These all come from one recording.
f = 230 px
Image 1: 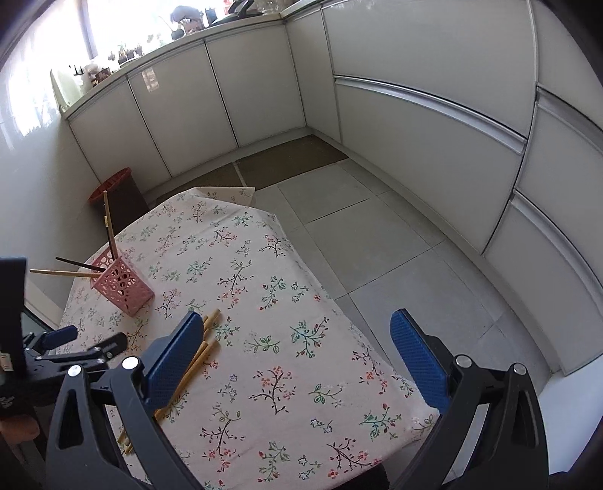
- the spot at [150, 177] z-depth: 1.039 m
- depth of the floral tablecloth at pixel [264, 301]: 0.301 m
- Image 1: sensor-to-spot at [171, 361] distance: 0.073 m
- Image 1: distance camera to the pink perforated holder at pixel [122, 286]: 0.294 m
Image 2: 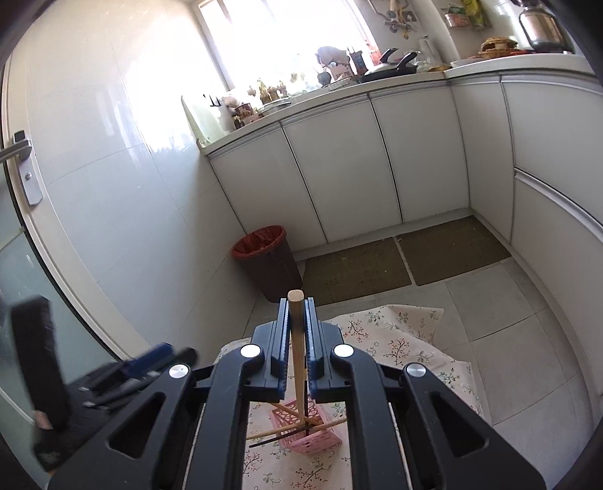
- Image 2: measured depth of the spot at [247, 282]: 1.135 m
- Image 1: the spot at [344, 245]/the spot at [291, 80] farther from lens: The spot at [291, 80]
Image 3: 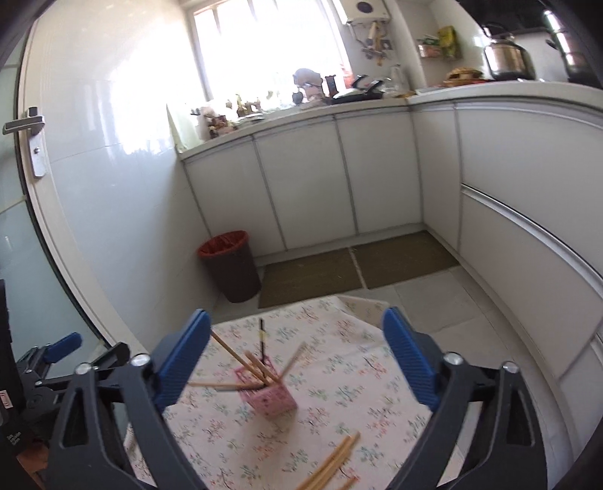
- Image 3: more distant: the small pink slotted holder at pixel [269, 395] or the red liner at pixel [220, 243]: The red liner
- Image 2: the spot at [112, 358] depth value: 0.333 m
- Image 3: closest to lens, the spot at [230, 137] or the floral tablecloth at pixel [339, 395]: The floral tablecloth at pixel [339, 395]
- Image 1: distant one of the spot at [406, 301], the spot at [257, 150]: The spot at [257, 150]
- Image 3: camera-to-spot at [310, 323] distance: 0.537 m
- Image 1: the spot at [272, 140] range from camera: 1.207 m
